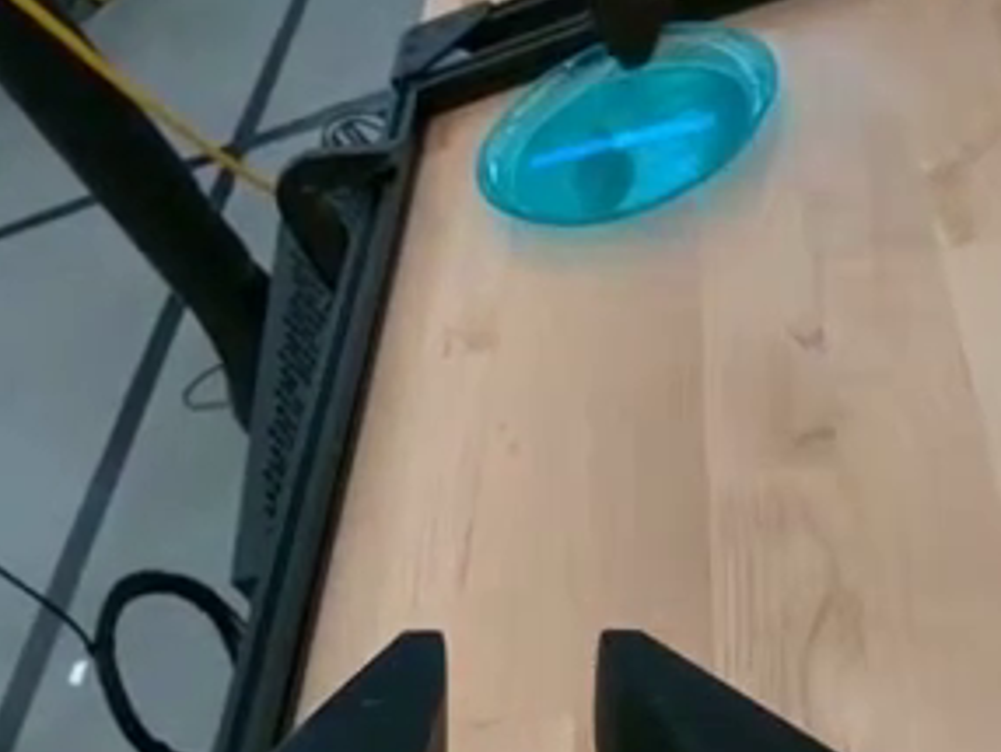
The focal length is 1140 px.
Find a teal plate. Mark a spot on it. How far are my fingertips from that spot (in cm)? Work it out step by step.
Where the fingertips would meet: pixel (531, 699), depth ≈ 11.0 cm
Teal plate: pixel (614, 134), depth ≈ 58.8 cm
Ahead = object depth − fingertip depth = 58.8 − 11.0 = 47.8 cm
Right of the fingertips ≈ 8.8 cm
Down from the fingertips ≈ -20.9 cm
Distance = √(ahead² + right² + down²) = √(47.8² + 8.8² + (-20.9)²) = 52.9 cm
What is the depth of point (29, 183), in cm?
344.4
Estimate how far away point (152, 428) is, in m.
2.321
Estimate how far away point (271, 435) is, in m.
0.594
